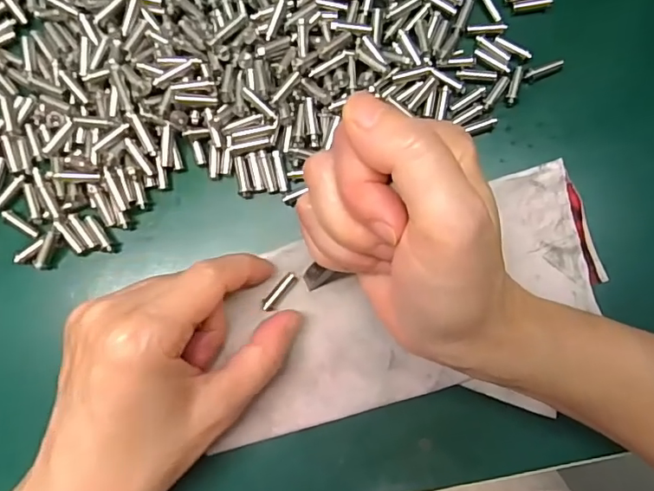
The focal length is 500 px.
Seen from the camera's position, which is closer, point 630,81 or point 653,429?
point 653,429

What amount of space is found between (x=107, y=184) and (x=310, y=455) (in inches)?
6.32

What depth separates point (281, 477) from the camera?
0.24 meters

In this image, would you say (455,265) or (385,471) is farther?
(385,471)

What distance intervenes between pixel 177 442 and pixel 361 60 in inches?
7.36

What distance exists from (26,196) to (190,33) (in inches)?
4.49

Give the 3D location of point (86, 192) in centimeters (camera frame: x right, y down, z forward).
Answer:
(-11.6, -2.7, 25.9)

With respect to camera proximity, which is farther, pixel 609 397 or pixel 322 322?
pixel 322 322

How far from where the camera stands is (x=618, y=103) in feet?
1.44

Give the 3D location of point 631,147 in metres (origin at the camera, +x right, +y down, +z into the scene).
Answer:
(0.280, -0.090, 0.431)

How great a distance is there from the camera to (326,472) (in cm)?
23.9

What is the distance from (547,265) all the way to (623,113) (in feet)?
0.96

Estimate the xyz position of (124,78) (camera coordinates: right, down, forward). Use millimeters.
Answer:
(-98, -82, 253)

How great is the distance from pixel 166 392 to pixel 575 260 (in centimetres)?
18.6

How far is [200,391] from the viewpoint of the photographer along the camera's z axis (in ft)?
0.68

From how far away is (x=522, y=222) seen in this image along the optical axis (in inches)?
9.44

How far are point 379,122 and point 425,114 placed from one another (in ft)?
0.38

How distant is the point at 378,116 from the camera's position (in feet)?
0.47

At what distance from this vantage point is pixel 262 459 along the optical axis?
240mm

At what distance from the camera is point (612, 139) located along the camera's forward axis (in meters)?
0.45

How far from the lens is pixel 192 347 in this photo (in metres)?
0.23

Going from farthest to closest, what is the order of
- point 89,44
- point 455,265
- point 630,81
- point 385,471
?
point 630,81 → point 89,44 → point 385,471 → point 455,265

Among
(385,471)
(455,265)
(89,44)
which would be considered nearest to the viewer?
(455,265)
